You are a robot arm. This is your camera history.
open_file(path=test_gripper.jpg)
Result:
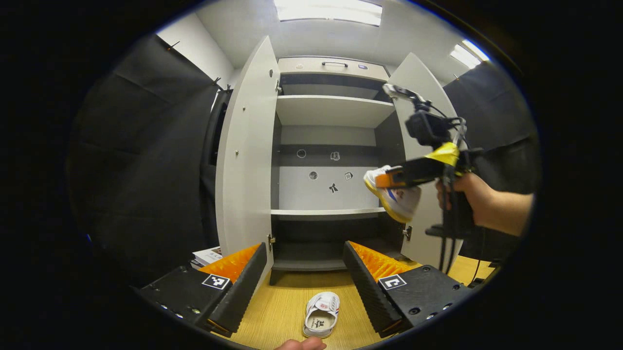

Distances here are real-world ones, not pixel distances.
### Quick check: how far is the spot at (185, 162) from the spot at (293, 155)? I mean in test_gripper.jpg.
658 mm

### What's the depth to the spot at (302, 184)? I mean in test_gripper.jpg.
717 mm

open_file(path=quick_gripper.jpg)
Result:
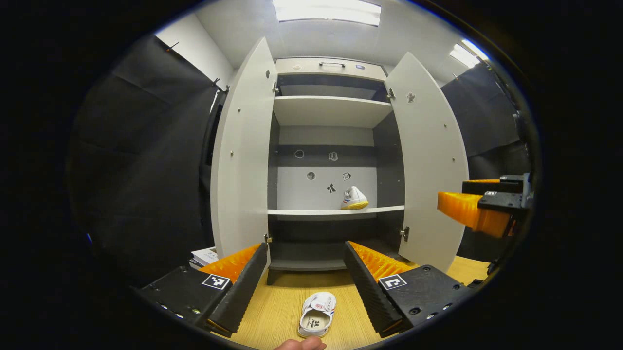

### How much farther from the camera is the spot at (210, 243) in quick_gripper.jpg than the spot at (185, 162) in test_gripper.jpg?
116 mm

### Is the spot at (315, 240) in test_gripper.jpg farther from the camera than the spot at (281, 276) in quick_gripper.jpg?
yes

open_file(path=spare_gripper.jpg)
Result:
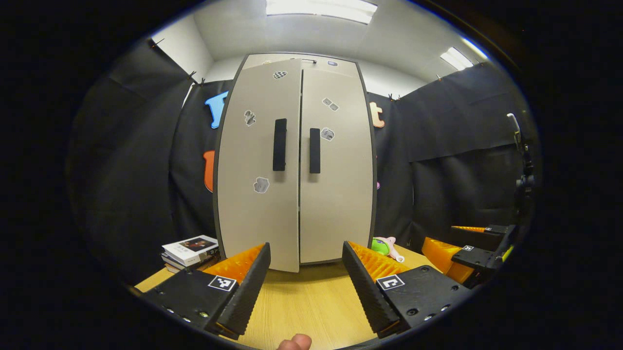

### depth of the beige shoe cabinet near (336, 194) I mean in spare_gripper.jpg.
443 mm

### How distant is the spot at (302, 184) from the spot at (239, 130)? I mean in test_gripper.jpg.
501 mm

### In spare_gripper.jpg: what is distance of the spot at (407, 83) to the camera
1194 mm

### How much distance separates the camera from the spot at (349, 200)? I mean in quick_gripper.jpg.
478 mm

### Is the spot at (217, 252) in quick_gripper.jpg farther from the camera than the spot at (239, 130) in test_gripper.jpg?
no

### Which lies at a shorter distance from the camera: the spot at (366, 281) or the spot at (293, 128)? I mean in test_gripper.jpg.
the spot at (366, 281)

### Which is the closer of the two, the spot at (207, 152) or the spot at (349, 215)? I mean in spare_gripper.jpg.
the spot at (349, 215)

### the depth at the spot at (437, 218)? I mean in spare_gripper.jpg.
840 mm

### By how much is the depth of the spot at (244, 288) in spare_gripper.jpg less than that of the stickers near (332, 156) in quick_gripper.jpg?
657 mm

